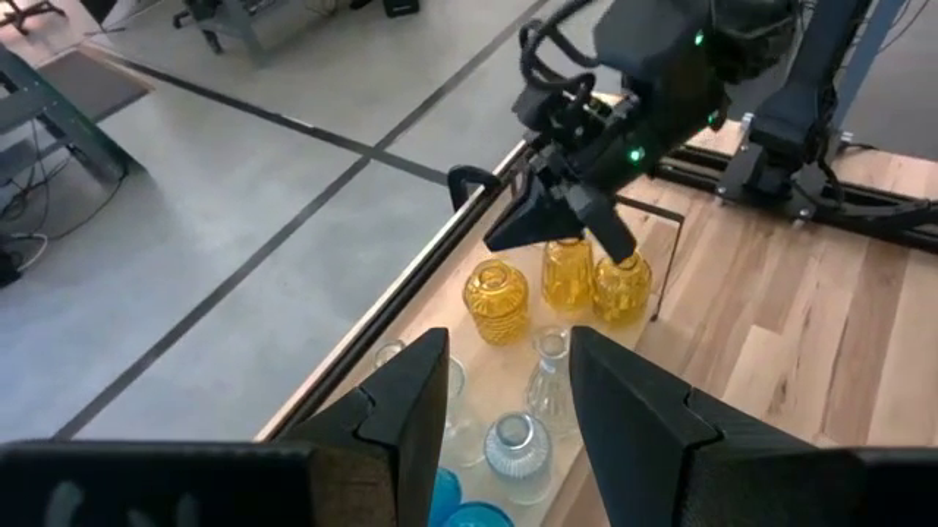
In this wrist-cam shot, is the amber vase at column 564, row 277 right of the fingers? Reply YES or NO.
=> YES
how far is the yellow vase at column 496, row 284 in front of gripper along the direction its pointing
Use cm. Write numbers in words.
=> thirty-eight centimetres
Going 60 centimetres along the direction the fingers point: short of the amber vase at column 564, row 277 still? Reply YES or NO.
=> NO
